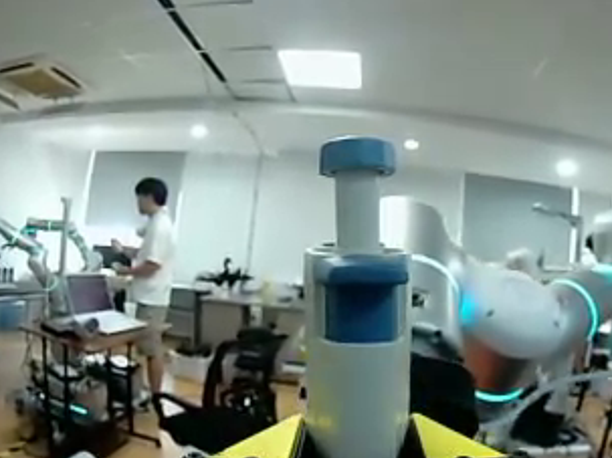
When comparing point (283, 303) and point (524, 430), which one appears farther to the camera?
point (283, 303)

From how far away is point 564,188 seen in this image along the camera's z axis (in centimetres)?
503.9

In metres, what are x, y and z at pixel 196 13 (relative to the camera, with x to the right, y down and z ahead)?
(-0.718, -1.371, 2.423)

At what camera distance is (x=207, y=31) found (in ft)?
8.730

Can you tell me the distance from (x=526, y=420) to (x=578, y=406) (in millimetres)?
891

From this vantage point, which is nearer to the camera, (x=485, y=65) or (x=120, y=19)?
(x=120, y=19)

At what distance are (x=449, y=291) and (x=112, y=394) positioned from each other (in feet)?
8.434

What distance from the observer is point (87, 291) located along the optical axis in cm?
207.8

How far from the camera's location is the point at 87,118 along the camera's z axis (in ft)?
13.392

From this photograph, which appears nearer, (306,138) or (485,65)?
(485,65)

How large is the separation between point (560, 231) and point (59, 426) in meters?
5.754

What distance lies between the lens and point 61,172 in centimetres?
545.7

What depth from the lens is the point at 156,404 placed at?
5.587ft

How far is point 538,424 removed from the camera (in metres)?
1.844

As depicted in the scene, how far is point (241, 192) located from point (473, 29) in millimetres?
3750

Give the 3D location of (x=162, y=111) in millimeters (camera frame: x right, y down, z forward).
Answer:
(-1442, -1172, 4012)

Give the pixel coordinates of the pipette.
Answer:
(354,360)

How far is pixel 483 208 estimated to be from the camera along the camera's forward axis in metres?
5.118
